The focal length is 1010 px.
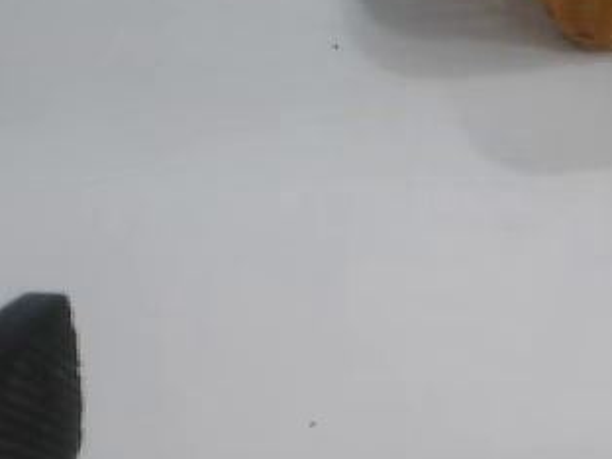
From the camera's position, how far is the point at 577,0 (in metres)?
0.378

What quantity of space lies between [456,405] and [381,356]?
31 millimetres

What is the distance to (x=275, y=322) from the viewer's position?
0.368m

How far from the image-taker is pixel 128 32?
451 millimetres

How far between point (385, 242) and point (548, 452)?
0.096m

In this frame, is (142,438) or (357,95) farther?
(357,95)

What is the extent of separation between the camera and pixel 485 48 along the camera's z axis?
42.7 cm

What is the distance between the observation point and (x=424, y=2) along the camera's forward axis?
44.6cm

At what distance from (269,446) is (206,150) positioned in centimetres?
12.6

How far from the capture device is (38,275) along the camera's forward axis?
1.279ft

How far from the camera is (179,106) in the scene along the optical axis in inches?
16.75

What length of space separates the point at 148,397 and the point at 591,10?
0.218 m

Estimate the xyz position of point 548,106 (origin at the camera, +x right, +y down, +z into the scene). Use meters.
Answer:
(0.099, -0.050, 0.407)

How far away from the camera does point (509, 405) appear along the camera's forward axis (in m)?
0.343

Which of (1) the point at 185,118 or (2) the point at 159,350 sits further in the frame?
(1) the point at 185,118

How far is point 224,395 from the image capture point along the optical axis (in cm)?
35.6

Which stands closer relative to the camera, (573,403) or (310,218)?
(573,403)

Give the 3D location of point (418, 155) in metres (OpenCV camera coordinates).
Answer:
(0.045, -0.029, 0.400)

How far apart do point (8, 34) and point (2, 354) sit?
0.376m

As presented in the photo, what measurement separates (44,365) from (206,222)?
10.91 inches

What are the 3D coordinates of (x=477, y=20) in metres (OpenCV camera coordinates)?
(0.075, -0.092, 0.436)
